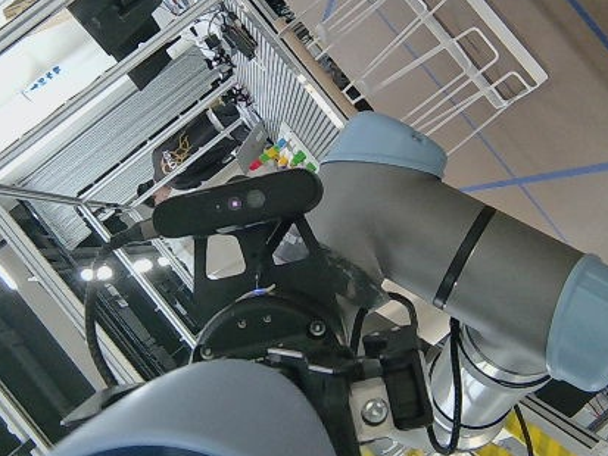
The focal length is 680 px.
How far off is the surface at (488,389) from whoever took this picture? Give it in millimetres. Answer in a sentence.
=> The distance from the camera to the surface at (488,389) is 544mm.
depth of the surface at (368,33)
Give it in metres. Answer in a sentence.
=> The surface at (368,33) lies at roughly 1.074m from the camera.
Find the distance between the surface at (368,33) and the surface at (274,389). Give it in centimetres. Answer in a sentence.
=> The distance separating the surface at (368,33) and the surface at (274,389) is roughly 98.2cm.
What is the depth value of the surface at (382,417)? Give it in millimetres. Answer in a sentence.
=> From where the picture was taken, the surface at (382,417) is about 241mm away.
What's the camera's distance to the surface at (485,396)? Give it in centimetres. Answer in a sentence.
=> The depth of the surface at (485,396) is 55.5cm.
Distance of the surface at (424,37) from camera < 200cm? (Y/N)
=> Y
